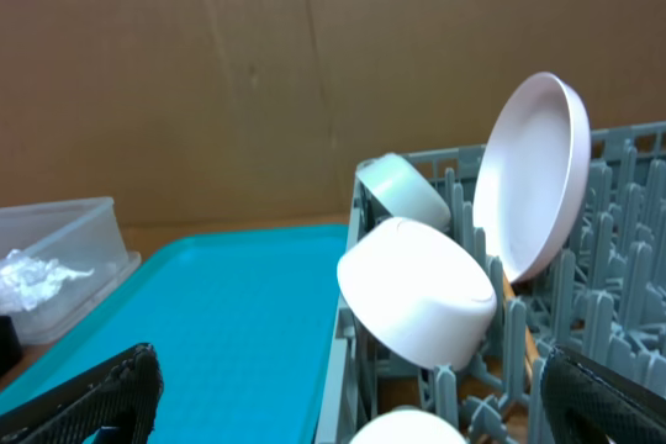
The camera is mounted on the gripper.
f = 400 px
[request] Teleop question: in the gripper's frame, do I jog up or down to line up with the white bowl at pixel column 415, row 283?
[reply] down
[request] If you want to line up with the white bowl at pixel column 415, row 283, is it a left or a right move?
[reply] right
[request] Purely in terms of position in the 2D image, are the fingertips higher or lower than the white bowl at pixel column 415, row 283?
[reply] lower
